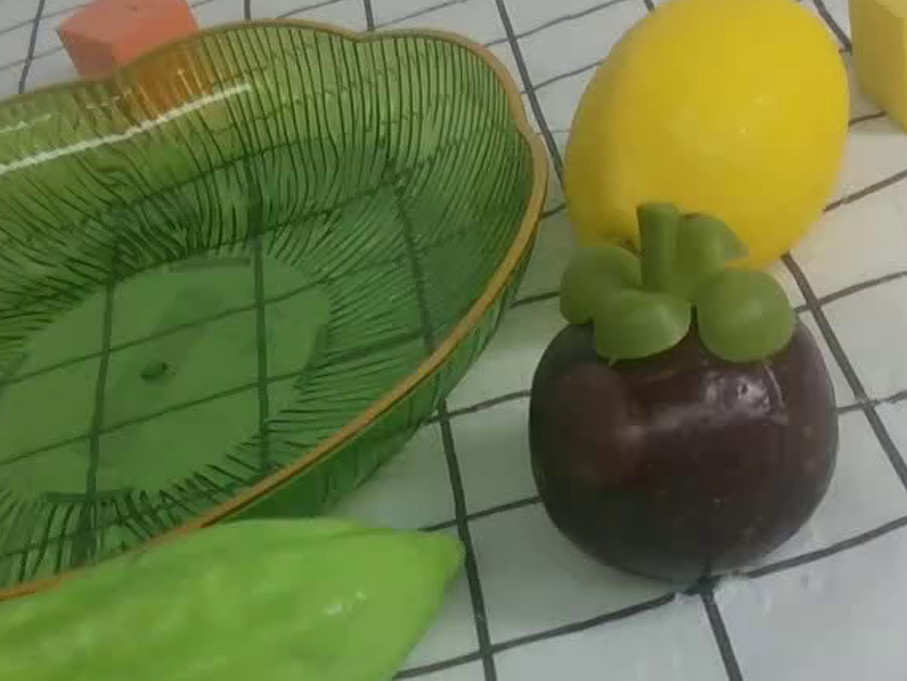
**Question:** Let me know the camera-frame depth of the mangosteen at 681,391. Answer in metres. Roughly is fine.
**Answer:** Depth: 0.26m.

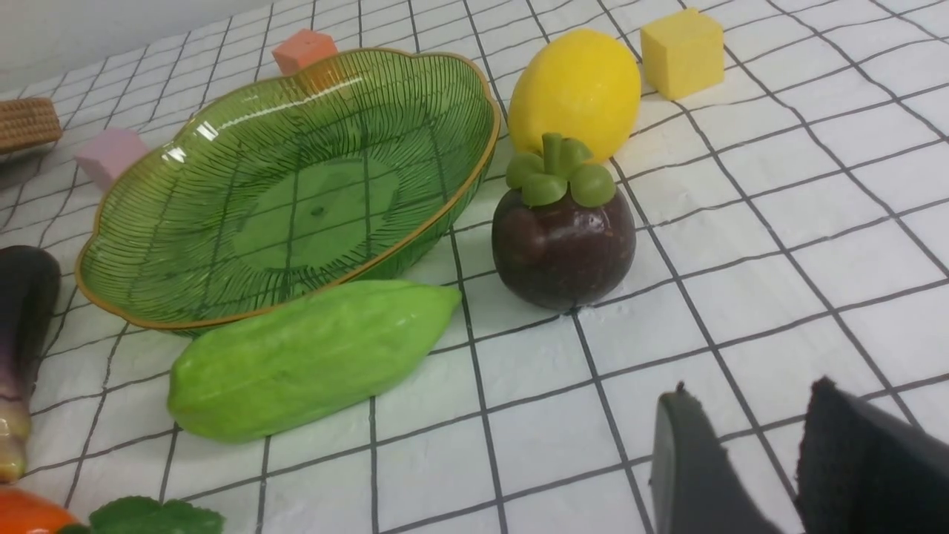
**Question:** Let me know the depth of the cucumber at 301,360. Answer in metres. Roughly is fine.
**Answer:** Depth: 0.27m.

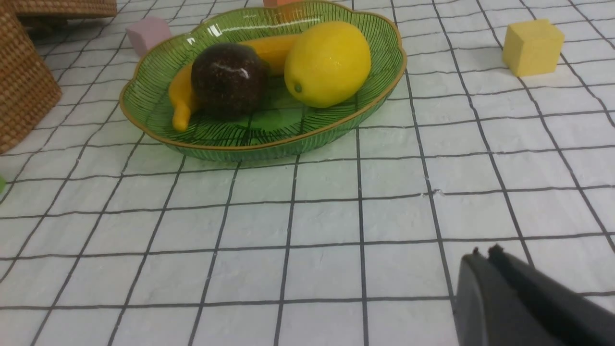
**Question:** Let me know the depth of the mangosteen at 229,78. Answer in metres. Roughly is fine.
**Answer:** Depth: 0.35m.

